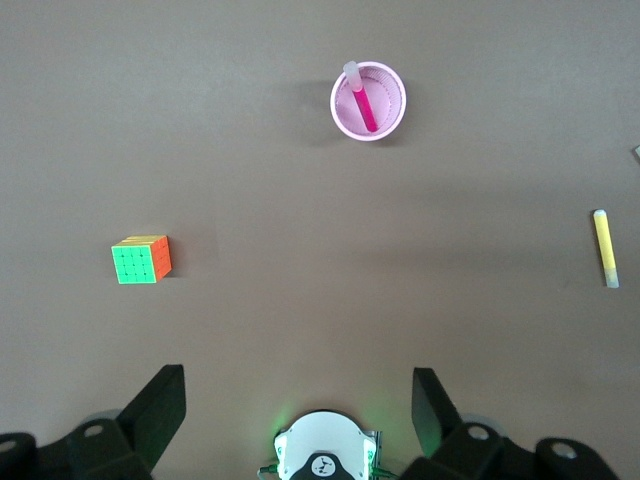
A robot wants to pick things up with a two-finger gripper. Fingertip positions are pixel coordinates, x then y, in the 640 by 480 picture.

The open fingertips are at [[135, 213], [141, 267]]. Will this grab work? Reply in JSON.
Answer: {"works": false, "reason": "finger_hits_object"}

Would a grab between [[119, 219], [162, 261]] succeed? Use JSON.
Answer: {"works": false, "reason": "finger_hits_object"}

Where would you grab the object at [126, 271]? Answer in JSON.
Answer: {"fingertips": [[125, 235], [165, 278]]}

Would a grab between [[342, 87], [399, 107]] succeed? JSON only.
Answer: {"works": false, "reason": "too_narrow"}

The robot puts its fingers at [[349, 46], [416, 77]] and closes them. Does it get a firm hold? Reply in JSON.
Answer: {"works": false, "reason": "slips"}

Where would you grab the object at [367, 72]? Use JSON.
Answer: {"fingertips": [[342, 63], [410, 93]]}

